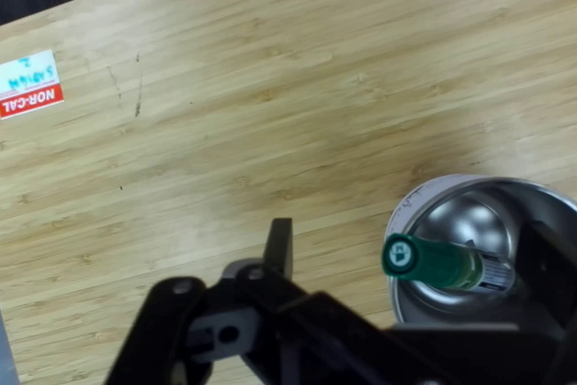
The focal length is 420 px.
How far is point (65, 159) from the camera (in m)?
0.278
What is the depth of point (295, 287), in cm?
11.0
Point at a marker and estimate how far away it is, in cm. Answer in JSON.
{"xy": [440, 263], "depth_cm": 14.9}
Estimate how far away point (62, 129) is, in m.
0.278
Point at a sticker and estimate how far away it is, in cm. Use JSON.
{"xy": [26, 84], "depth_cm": 28.0}
